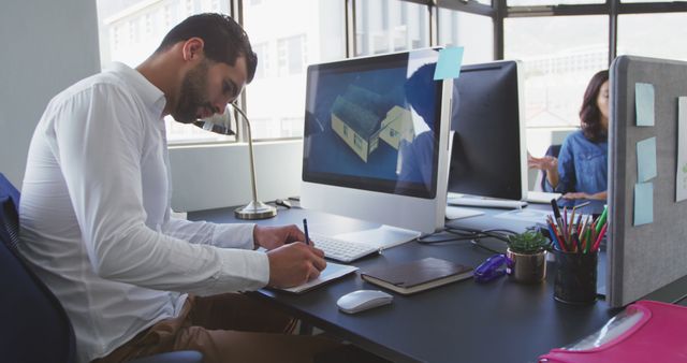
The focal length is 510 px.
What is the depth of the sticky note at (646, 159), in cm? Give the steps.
Edge pixels: (646, 139), (647, 182)
Physical size ≈ 6.9 cm
Apparent size = √((647 - 646)² + (182 - 139)²) = 43 px
Depth = focal length × physical size / apparent size = 510 × 6.9 / 43 = 81.8 cm
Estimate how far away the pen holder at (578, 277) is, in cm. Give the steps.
Edge pixels: (575, 252), (575, 304)
Physical size ≈ 8.5 cm
Apparent size = 304 - 252 = 52 px
Depth = focal length × physical size / apparent size = 510 × 8.5 / 52 = 83.4 cm
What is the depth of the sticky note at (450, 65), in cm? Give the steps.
Edge pixels: (452, 45), (445, 79)
Physical size ≈ 8.0 cm
Apparent size = √((452 - 445)² + (79 - 45)²) = 35 px
Depth = focal length × physical size / apparent size = 510 × 8.0 / 35 = 116.6 cm
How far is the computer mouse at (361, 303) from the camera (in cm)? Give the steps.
Edge pixels: (338, 308), (391, 294)
Physical size ≈ 9.2 cm
Apparent size = √((391 - 338)² + (308 - 294)²) = 55 px
Depth = focal length × physical size / apparent size = 510 × 9.2 / 55 = 85.3 cm
